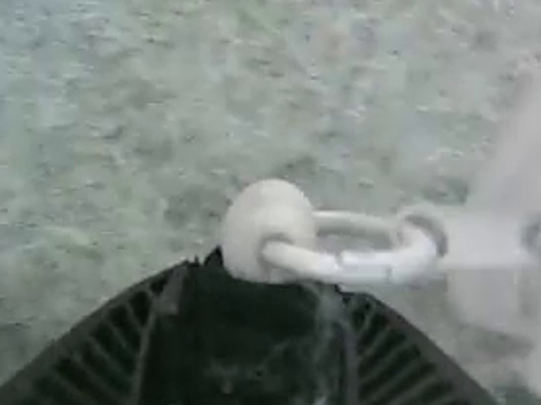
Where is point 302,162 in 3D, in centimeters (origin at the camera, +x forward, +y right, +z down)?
(25.9, 0.9, -1.2)

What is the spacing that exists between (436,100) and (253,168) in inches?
2.81

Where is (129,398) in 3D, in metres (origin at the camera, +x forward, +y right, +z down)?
(0.106, -0.016, 0.023)

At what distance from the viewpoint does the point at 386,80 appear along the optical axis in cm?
28.4

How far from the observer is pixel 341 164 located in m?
0.262

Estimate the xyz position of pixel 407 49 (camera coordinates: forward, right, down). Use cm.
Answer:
(29.4, 4.7, -5.2)

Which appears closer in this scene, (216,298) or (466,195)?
(216,298)

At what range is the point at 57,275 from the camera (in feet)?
0.740

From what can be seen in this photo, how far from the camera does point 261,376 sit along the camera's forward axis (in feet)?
0.386

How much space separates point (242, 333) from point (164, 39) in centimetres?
16.7

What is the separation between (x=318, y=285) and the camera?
122mm

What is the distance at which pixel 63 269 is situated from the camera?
0.744 feet

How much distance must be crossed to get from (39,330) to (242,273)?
11.2cm

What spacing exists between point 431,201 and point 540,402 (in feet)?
0.207

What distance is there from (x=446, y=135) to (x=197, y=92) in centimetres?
8.1

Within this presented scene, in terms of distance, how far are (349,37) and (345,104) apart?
1.14 inches

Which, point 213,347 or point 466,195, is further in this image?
point 466,195

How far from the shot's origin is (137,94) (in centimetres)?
25.6

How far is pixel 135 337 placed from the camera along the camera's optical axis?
118mm

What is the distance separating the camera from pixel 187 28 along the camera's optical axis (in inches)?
10.76
